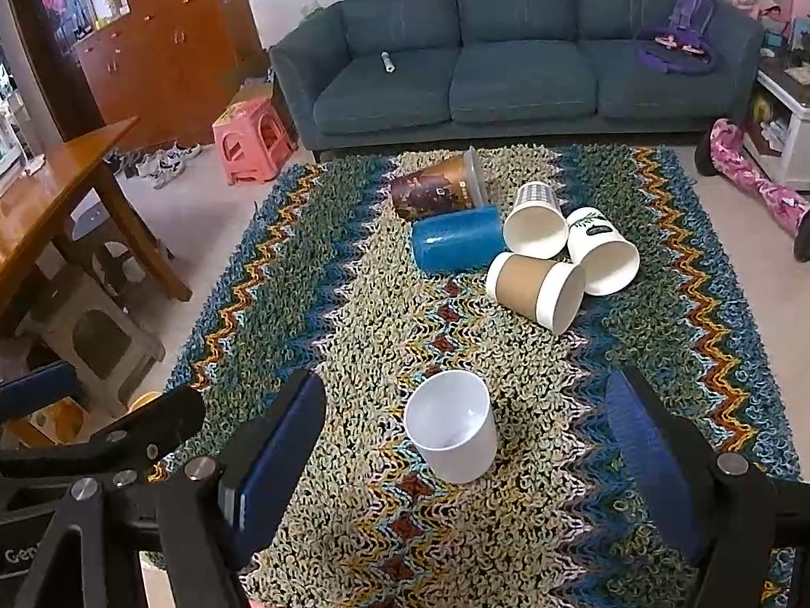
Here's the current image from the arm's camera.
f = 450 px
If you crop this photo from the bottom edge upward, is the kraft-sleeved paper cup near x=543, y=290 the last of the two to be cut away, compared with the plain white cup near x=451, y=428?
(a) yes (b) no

(a) yes

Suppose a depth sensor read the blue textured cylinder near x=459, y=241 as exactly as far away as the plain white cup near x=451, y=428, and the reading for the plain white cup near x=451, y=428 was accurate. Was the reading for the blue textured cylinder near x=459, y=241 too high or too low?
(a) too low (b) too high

(a) too low

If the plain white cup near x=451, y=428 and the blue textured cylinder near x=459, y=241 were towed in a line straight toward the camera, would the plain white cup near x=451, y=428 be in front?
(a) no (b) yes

(b) yes

